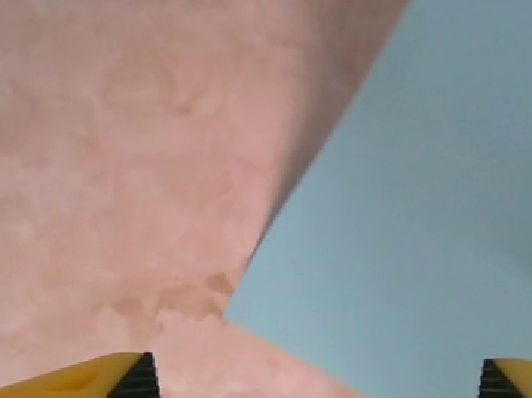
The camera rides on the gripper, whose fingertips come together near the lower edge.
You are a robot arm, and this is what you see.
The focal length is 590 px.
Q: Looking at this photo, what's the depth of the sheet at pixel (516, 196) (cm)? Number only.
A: 20.9
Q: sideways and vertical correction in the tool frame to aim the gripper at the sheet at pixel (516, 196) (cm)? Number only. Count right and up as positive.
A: 7.1, -2.8
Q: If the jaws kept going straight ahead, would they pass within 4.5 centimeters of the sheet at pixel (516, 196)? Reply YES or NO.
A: NO.
